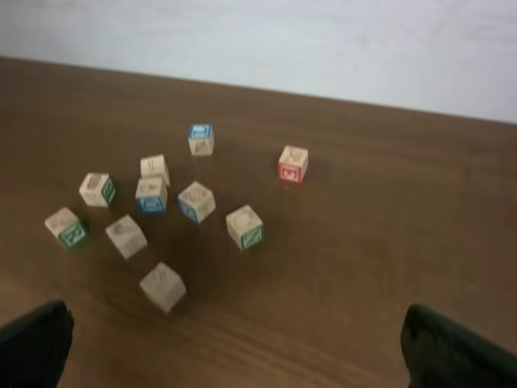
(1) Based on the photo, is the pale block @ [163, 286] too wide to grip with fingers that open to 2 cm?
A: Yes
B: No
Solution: A
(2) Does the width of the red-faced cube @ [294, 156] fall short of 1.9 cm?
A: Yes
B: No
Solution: B
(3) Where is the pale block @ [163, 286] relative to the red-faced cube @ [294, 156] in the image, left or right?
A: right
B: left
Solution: B
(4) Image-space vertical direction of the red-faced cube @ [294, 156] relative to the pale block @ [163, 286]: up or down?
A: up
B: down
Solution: A
